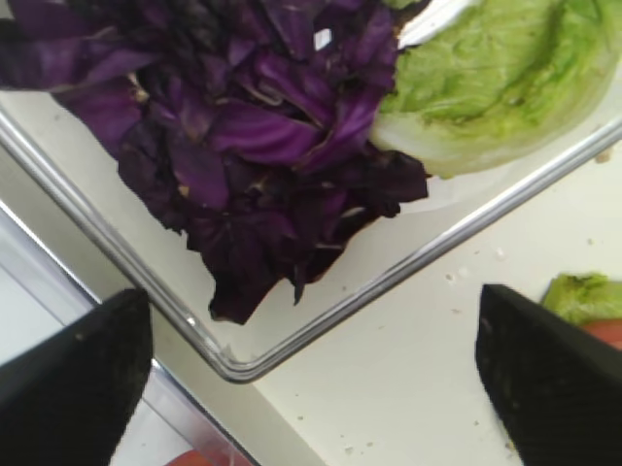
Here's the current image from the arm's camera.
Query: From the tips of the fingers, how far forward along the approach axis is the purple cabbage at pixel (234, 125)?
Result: 4.7 cm
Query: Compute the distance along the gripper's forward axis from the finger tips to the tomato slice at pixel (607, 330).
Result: 4.8 cm
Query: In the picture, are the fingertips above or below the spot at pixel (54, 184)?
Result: below
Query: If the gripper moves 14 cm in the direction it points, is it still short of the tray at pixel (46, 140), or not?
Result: no
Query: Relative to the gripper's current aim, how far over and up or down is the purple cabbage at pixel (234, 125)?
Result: 2.5 cm to the left, 4.0 cm up
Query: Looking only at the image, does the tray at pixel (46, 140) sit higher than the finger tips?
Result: yes
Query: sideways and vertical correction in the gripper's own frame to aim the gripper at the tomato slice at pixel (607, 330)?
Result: 11.1 cm to the right, 3.8 cm down
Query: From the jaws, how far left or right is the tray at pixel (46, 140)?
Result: 9.2 cm to the left
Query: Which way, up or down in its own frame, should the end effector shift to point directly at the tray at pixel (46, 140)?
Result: up
